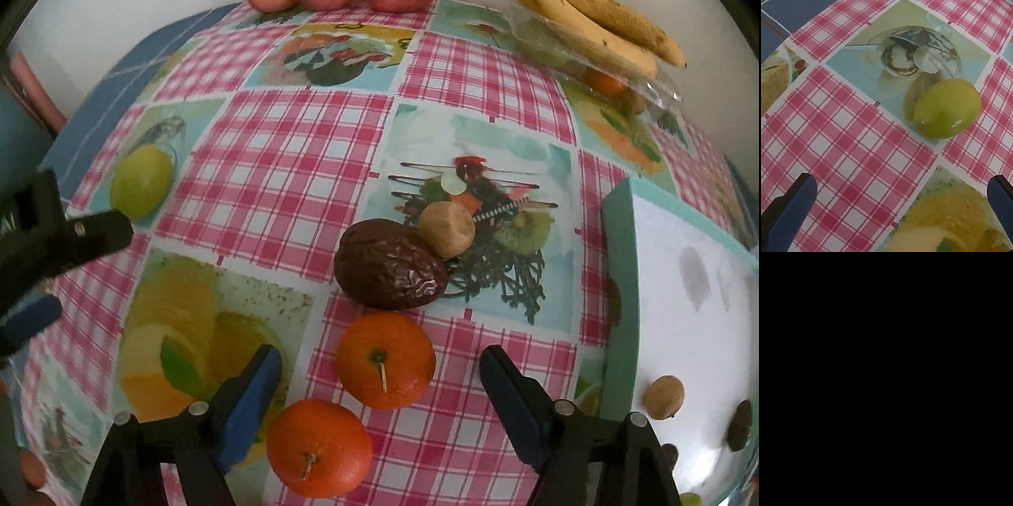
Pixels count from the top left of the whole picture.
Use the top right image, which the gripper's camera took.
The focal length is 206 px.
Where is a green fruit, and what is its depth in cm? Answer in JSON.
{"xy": [947, 108], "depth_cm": 12.7}
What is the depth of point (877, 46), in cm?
16.7
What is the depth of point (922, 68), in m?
0.167
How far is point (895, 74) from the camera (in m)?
0.162
